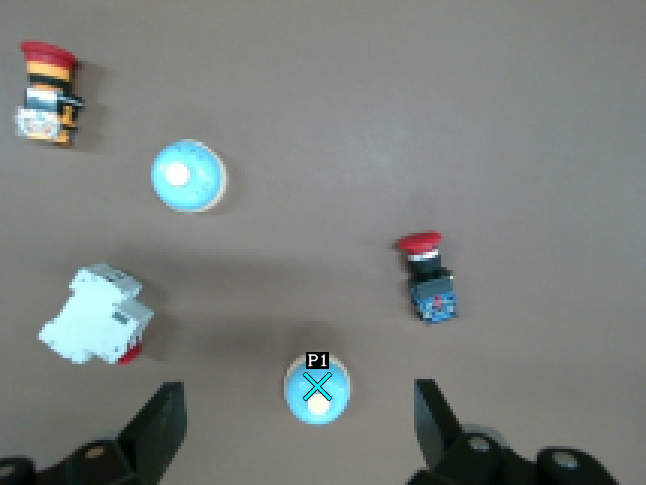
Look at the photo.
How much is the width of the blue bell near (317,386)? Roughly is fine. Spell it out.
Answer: Sixty-one millimetres
